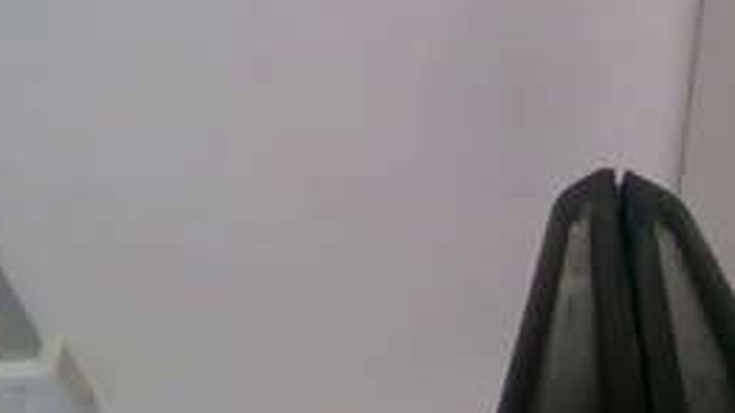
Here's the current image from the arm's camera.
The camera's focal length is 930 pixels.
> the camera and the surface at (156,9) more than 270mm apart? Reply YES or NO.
YES.
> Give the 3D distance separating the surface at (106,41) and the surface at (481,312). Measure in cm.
Roughly 37.5cm.
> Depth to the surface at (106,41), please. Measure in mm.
It's 652mm away.
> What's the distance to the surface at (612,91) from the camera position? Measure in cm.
65.9cm from the camera.
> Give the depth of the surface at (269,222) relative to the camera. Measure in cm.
That's 75.5cm.
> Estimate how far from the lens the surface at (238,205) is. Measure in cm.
About 74.5cm from the camera.
